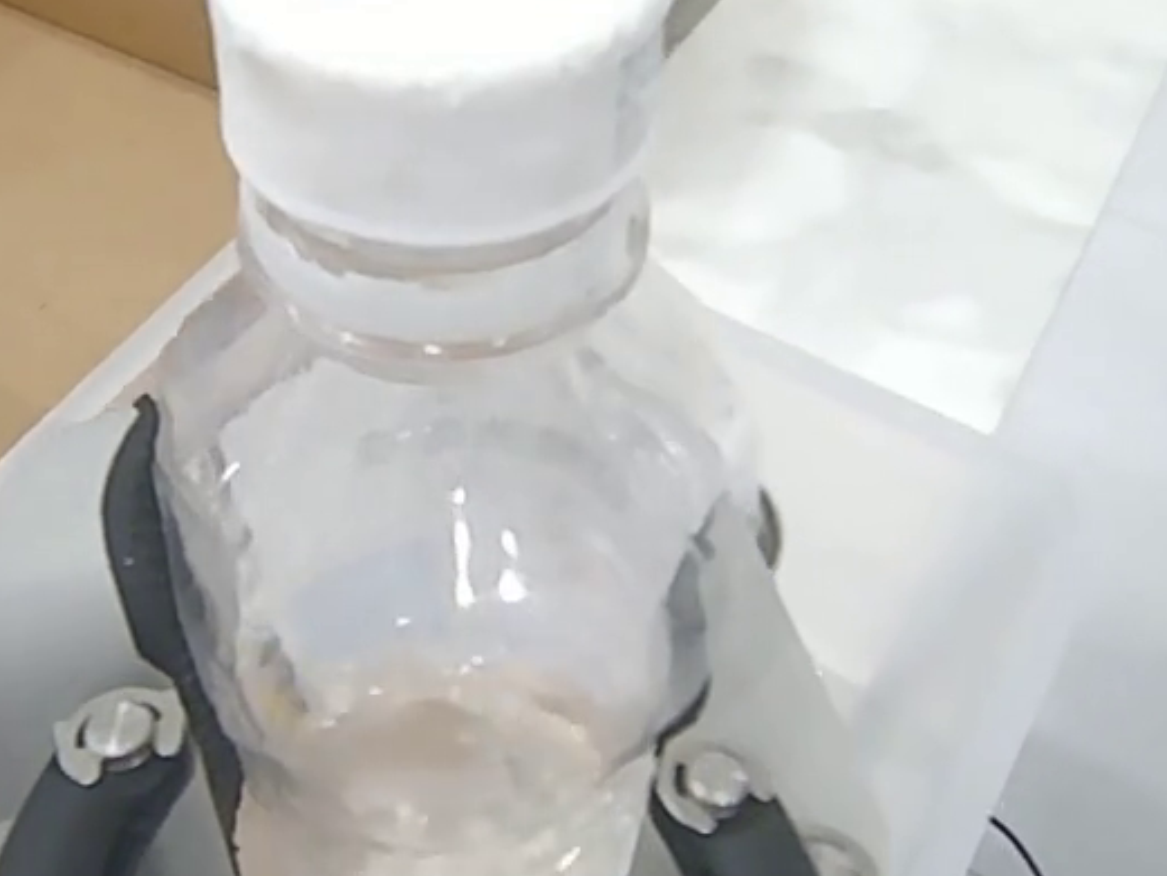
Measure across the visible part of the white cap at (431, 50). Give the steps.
Real size ≈ 3.0 cm
Opposite edges: (216, 50), (659, 50)
Apparent size = 659 - 216 = 443 px
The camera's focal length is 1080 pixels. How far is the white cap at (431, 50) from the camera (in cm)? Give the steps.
Distance = focal length · real size / apparent size = 1080 · 3.0 / 443 = 7.3 cm
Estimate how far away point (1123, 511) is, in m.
1.191
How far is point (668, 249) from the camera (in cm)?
38.9
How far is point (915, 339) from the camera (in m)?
0.366
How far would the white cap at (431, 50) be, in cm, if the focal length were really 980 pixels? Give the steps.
Distance = focal length · real size / apparent size = 980 · 3.0 / 443 = 6.6 cm
